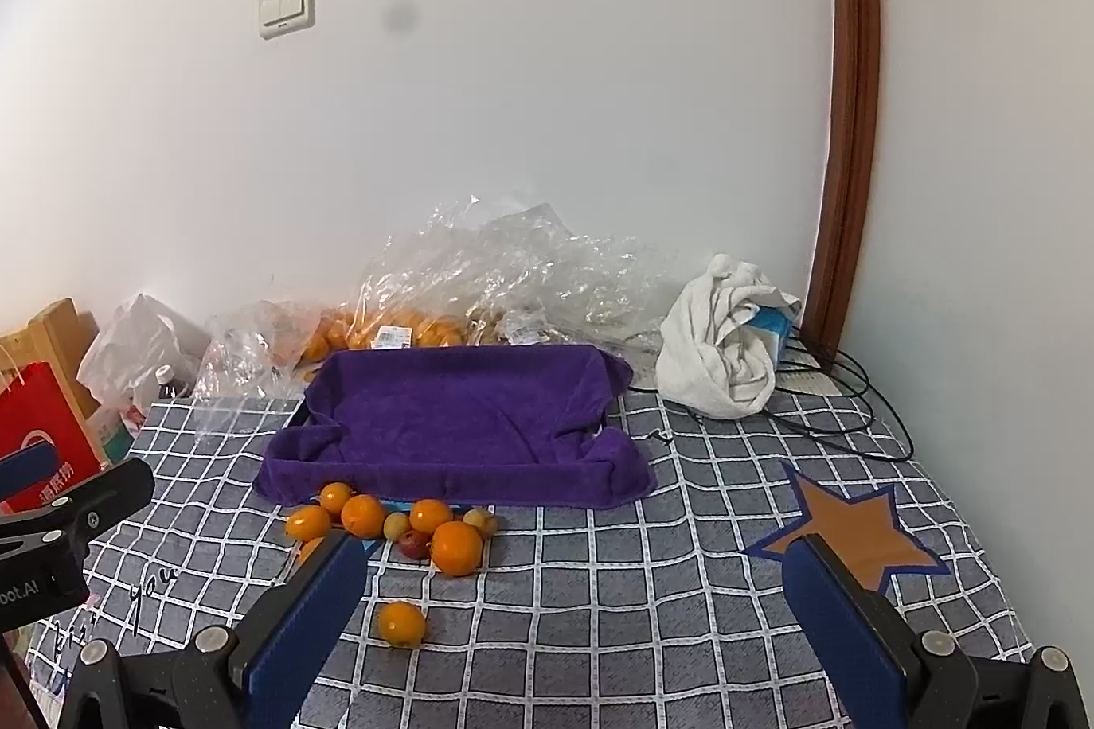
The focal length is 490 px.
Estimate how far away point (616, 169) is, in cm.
63.0
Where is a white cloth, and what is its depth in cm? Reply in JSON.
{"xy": [716, 368], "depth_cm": 49.4}
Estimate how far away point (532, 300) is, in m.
0.643
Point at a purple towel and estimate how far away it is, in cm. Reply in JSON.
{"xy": [465, 422], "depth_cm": 51.2}
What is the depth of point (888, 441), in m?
0.494
